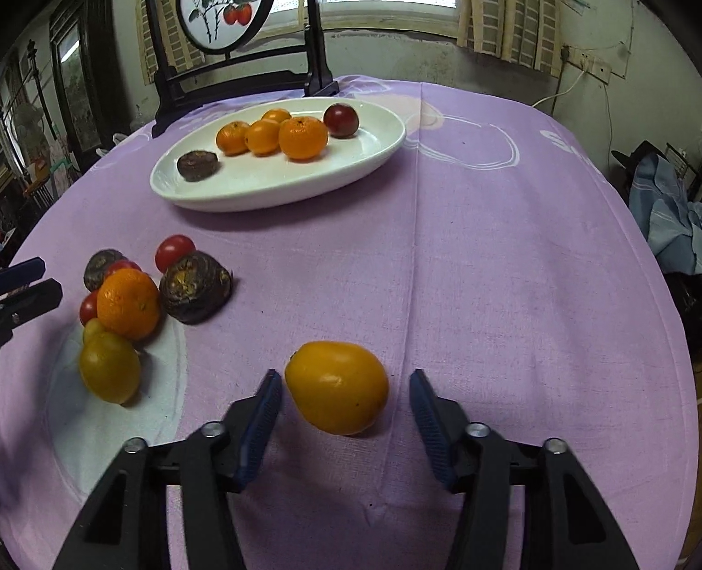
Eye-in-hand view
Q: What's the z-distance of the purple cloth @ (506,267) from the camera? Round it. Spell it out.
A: Sixteen centimetres
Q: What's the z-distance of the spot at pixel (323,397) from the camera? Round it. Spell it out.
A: Nine centimetres
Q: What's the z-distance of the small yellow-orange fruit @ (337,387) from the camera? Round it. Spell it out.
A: Nine centimetres
